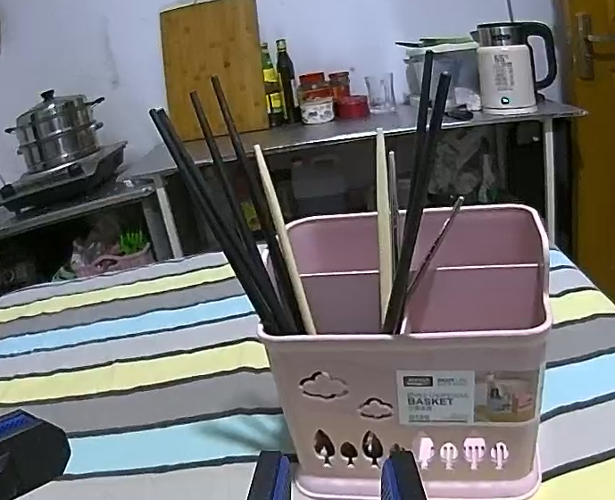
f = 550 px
The camera sees the surface at x=587, y=42 at a depth of 1.3 meters.
Measured from the camera, the farther of the surface at x=451, y=276 and the surface at x=275, y=45 is the surface at x=275, y=45.
As the crow flies, the surface at x=577, y=201 to the surface at x=371, y=184 is 0.6 meters.
The surface at x=491, y=395 and the surface at x=275, y=45 sit about 1.6 meters from each other.
Between the surface at x=491, y=395 and the surface at x=371, y=184, the object deeper in the scene is the surface at x=371, y=184.
From the viewpoint of this photo, the surface at x=406, y=326 is 0.3 meters away.
Taking depth into account, the surface at x=587, y=42 and the surface at x=451, y=276 are 1.4 meters apart.
